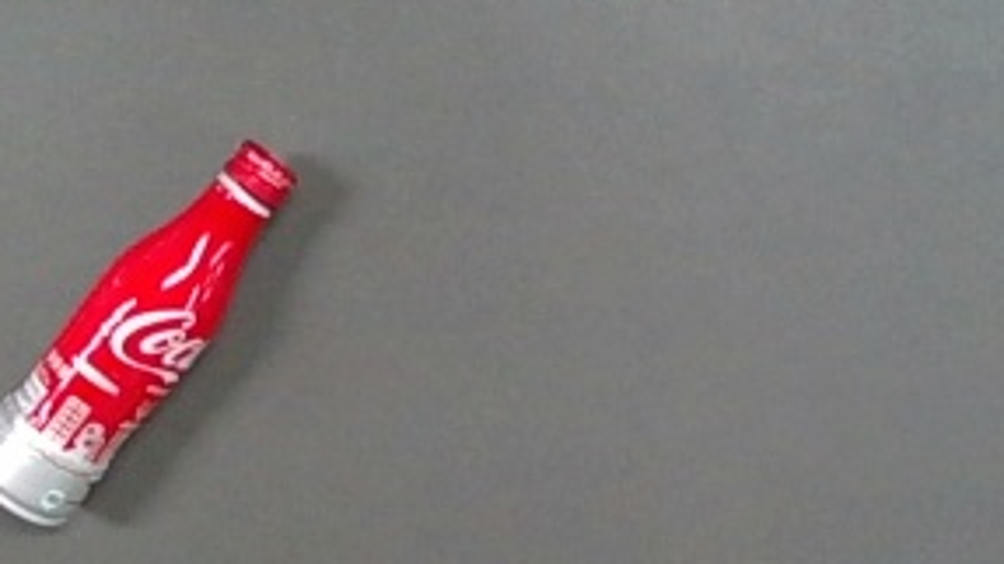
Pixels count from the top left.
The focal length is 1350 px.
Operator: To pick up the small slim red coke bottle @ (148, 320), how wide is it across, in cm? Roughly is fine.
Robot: 5
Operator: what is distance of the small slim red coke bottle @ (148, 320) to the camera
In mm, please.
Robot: 553
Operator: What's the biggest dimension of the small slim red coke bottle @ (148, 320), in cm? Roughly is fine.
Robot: 19
